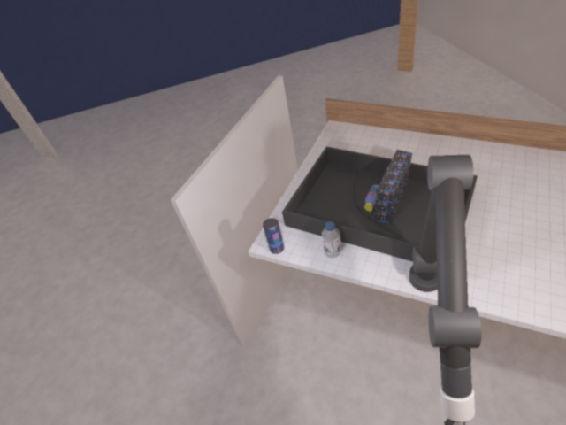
The box located at (392, 186) lies at roughly 1.32 meters from the camera.
The camera sees the surface at (261, 313) at a depth of 2.21 meters.
The estimated distance from the can located at (273, 235) to the bottle located at (331, 240) is 0.19 meters.
Looking through the camera, the bottle located at (331, 240) is about 1.28 meters away.
The surface at (340, 218) lies at roughly 1.46 meters from the camera.
Measured from the camera, the surface at (300, 366) is 2.02 meters away.
The can located at (273, 235) is at a depth of 1.32 meters.
